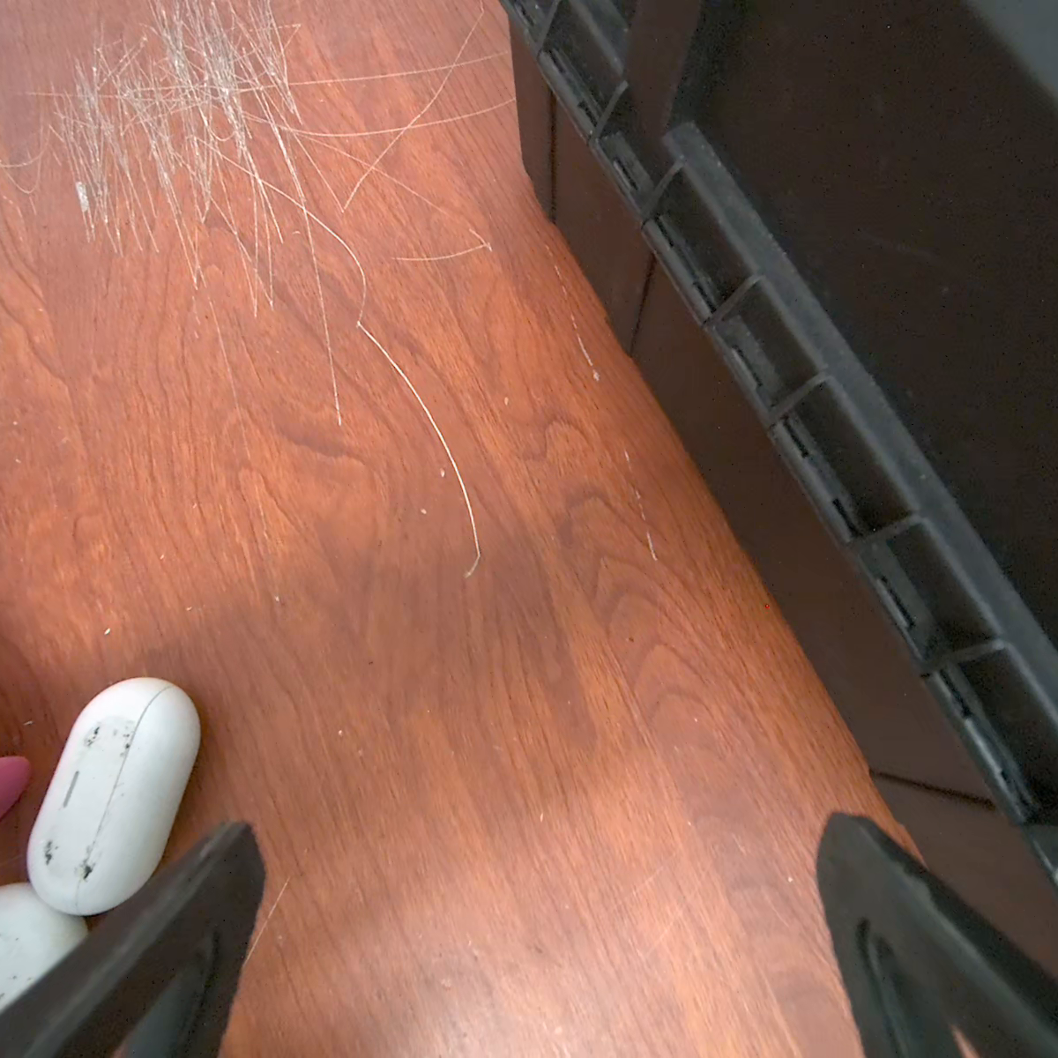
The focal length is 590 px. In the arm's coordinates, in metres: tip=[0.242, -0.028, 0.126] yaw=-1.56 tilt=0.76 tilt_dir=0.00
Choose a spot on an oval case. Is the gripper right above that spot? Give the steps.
Oval case: at (115, 796)
Spot straight below the gripper: (548, 782)
Offset right in the picture ≈ -0.136 m
Offset up in the picture ≈ -0.003 m
Picture right, in the arm's axes = (cos(yaw), sin(yaw)) = (cos(-1.56), sin(-1.56)) = (0.011, -1.000)
Picture up, in the arm's axes = (-sin(yaw), cos(yaw)) = (1.000, 0.011)
Move = offset right × picture right + offset up × picture up = -0.136 × (0.011, -1.000) + (-0.003) × (1.000, 0.011) = (-0.004, 0.136) m
New position = tip + move = (0.242, -0.028) + (-0.004, 0.136) = (0.238, 0.108) m
Length of the move = √((-0.004)² + 0.136²) = 0.136 m
Lined up (within 0.02 m)? 0.136 ≥ 0.02, so no
